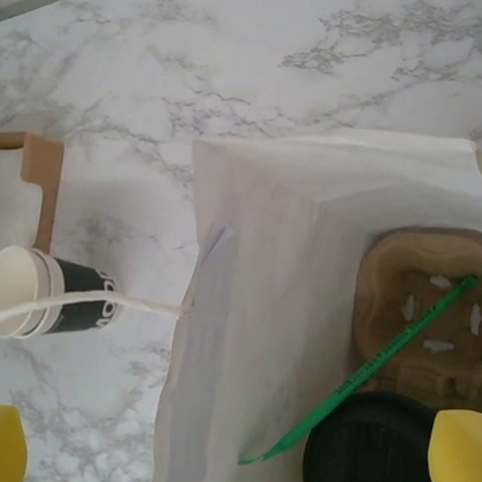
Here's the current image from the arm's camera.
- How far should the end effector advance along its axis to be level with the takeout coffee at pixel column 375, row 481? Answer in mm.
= 127
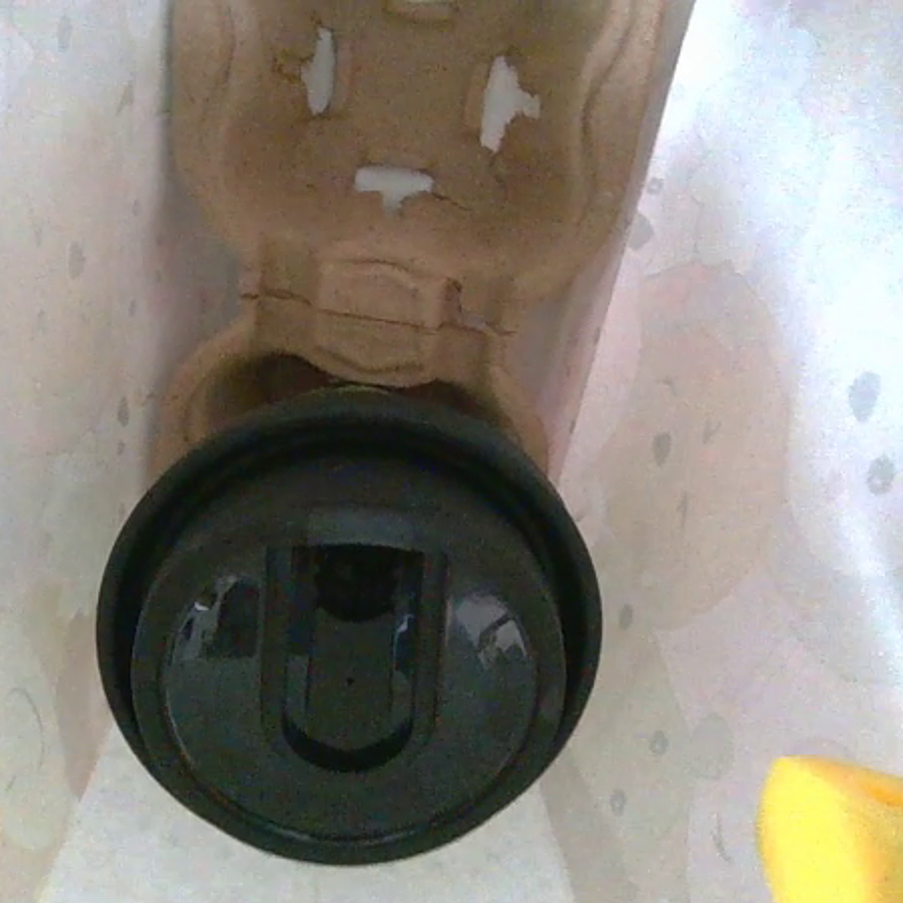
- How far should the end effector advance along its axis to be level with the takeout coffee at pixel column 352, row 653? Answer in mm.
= 32
